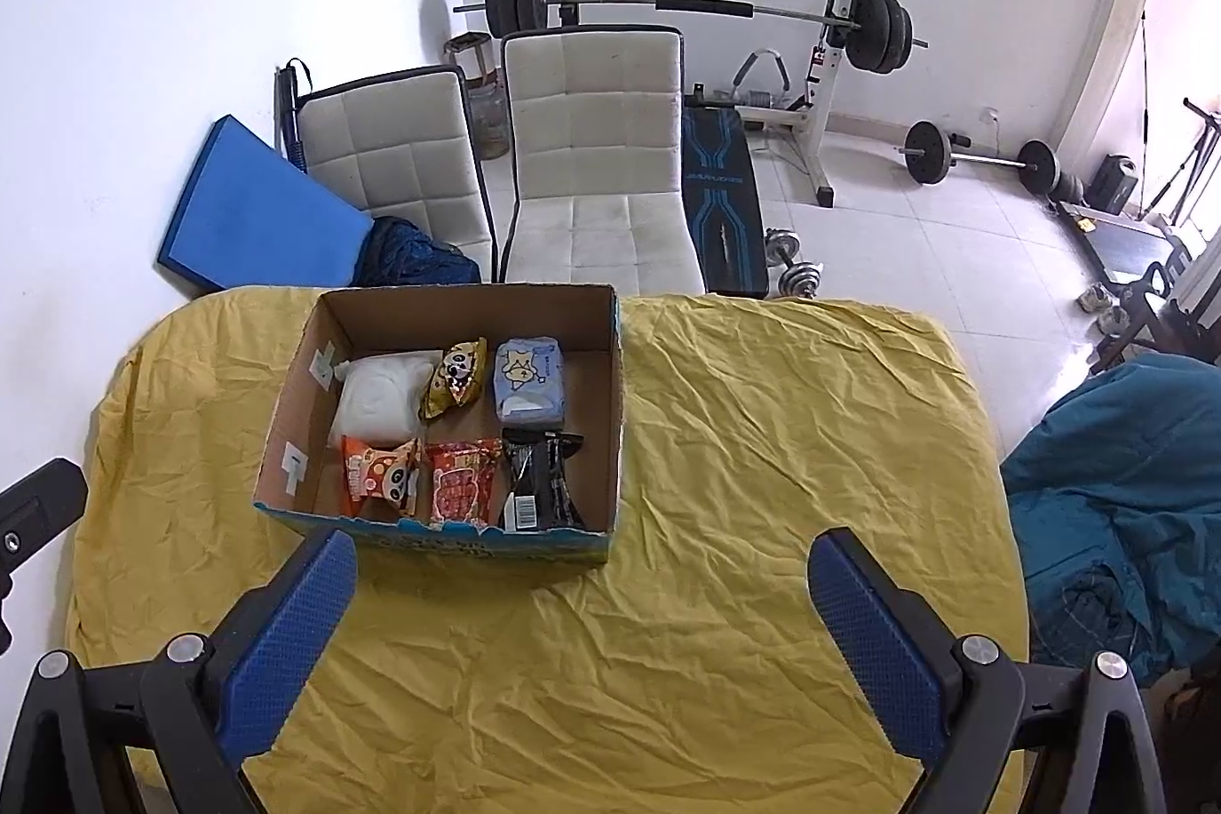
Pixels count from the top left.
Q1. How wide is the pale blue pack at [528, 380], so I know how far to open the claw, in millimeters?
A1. 74 mm

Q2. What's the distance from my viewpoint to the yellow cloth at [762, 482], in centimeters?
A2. 54.5 cm

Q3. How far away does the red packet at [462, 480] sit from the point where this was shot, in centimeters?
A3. 52.4 cm

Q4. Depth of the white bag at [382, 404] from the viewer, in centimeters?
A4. 54.3 cm

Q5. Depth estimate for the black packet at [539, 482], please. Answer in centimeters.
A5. 52.1 cm

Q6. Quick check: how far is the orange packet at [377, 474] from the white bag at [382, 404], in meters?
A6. 0.078 m

